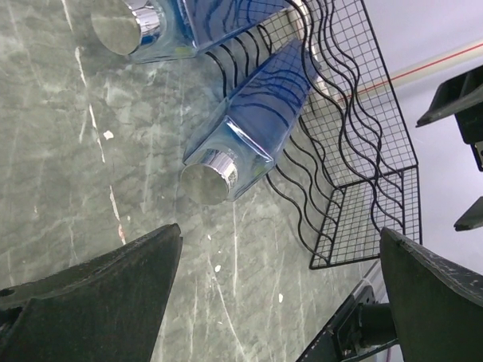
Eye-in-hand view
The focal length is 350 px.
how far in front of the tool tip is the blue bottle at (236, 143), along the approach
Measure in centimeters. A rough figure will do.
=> 10 centimeters
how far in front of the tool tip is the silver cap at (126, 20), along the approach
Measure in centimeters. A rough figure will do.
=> 13 centimeters
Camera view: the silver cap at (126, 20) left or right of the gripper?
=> left
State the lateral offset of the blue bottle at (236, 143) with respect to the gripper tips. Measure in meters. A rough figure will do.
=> 0.04 meters to the left
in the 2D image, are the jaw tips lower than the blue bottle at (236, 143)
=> yes
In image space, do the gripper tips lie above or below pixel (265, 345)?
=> above
